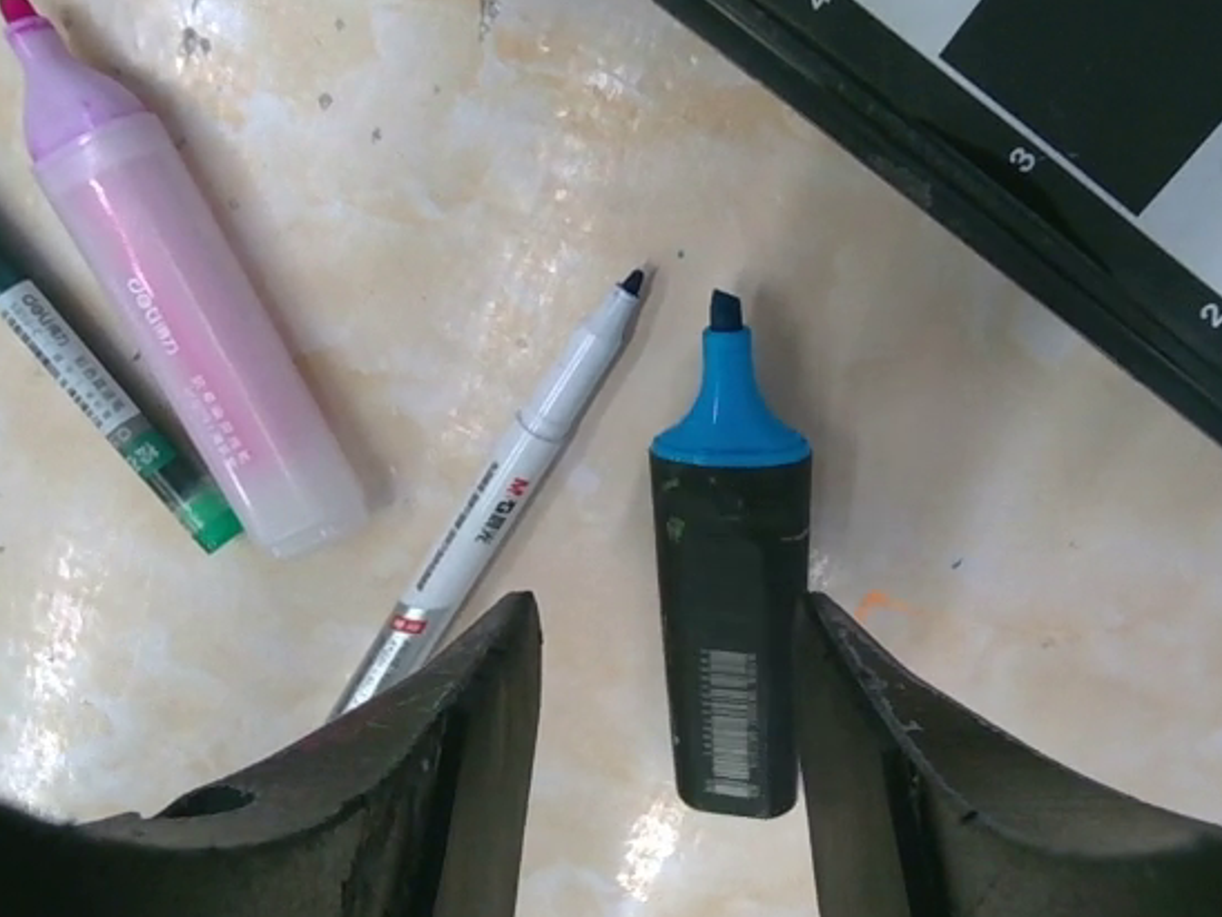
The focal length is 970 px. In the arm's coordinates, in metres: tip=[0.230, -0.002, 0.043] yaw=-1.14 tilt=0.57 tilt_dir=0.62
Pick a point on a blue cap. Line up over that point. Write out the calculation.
Blue cap: at (730, 436)
Where the gripper would land: (683, 560)
Error right in the image: about 0.008 m
Error up in the image: about 0.023 m
Image right, in the arm's axes = (cos(yaw), sin(yaw)) = (cos(-1.14), sin(-1.14)) = (0.418, -0.909)
Image up, in the arm's axes = (-sin(yaw), cos(yaw)) = (0.909, 0.418)
Move = error right * image right + error up * image up = 0.008 * (0.418, -0.909) + 0.023 * (0.909, 0.418) = (0.024, 0.002) m
Goal = tip + move = (0.230, -0.002) + (0.024, 0.002) = (0.254, 0.000) m
Length of the move = sqrt(0.024^2 + 0.002^2) = 0.024 m
Lined up before moving (within 0.02 m)? 0.024 >= 0.02, so no
